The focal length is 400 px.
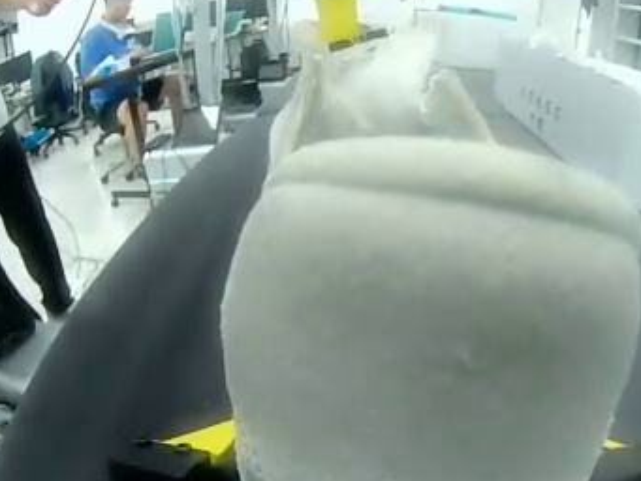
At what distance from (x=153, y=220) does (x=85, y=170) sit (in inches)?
123.43

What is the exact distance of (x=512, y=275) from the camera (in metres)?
0.05

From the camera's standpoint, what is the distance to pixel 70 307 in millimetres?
1315

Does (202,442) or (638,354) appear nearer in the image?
(202,442)

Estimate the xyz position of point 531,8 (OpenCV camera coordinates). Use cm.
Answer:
(209.3, -259.6, 331.2)

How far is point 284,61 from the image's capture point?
3.14 m

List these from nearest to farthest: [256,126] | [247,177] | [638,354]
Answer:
[638,354], [247,177], [256,126]

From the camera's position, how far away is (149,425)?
0.455ft

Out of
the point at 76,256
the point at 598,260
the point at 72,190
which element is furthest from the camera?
the point at 72,190

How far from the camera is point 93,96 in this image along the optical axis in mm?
2079

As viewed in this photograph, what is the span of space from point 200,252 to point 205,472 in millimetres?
182

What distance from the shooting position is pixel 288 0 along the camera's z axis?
3.30 m

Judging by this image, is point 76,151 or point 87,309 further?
point 76,151

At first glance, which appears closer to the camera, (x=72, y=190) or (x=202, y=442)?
(x=202, y=442)

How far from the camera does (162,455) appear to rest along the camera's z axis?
70mm

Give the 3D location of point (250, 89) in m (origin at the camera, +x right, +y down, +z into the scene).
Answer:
(-0.472, -0.959, 2.391)

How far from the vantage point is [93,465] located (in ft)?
0.40

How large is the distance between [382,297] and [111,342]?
0.18 m

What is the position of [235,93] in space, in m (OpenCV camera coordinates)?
(-0.556, -0.918, 2.340)

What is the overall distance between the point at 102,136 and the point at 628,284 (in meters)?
3.94

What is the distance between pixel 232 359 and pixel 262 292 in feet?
0.05

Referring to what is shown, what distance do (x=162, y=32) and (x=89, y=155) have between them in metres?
1.79

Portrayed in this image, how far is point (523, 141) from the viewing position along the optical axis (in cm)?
39.1
